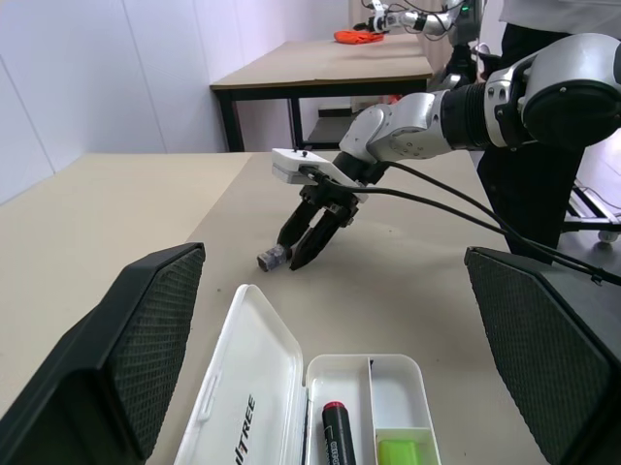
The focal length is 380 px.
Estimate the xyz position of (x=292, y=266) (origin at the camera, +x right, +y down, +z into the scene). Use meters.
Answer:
(-0.019, 0.036, 0.424)

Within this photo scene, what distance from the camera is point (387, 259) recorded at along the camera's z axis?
42.8 cm

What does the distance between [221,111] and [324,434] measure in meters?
1.277

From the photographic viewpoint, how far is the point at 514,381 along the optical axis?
0.079 metres

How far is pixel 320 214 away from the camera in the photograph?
0.490m

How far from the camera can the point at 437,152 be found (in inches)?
14.76

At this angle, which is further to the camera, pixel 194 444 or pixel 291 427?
pixel 291 427

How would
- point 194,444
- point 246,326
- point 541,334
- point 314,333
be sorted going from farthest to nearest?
1. point 314,333
2. point 246,326
3. point 194,444
4. point 541,334

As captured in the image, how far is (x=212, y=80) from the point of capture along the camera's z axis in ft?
4.175

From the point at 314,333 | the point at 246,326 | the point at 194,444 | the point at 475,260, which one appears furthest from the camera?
the point at 314,333

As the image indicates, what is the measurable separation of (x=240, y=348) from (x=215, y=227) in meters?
0.314

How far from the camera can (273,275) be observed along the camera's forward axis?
0.420 metres

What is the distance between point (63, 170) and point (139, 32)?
392 millimetres

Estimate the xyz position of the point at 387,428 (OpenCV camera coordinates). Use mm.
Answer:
(52, 129, 252)

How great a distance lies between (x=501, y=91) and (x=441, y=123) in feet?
0.183

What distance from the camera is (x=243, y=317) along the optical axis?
0.801ft

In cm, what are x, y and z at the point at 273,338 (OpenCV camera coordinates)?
(-2.7, 7.5, 27.7)

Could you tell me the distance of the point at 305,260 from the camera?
1.387ft

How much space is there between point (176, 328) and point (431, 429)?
0.759 feet

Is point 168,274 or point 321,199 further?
point 321,199

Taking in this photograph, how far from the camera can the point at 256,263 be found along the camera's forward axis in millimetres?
442

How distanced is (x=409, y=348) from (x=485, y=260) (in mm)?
244
